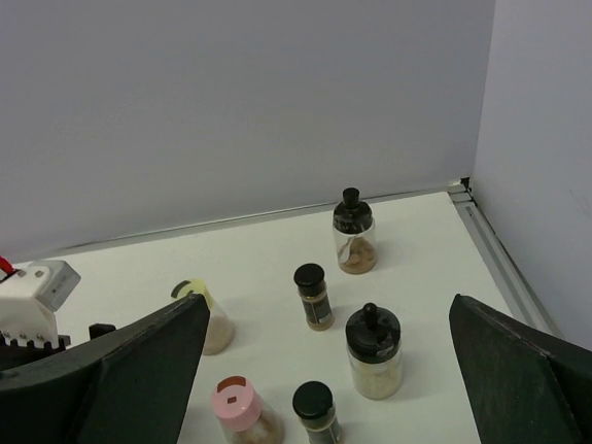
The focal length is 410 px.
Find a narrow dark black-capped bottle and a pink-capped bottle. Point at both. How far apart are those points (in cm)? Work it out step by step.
Narrow dark black-capped bottle: pixel (310, 275), depth ~ 52.6 cm
Pink-capped bottle: pixel (252, 428), depth ~ 42.2 cm
Difference in the image plane ~ 16.2 cm
Depth difference = 52.6 - 42.2 = 10.4 cm
Straight-line distance = sqrt(difference in the image plane**2 + depth difference**2) = sqrt(16.2**2 + 10.4**2) = 19.3 cm
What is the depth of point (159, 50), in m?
0.591
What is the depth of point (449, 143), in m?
0.752
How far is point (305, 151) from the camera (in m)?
0.735
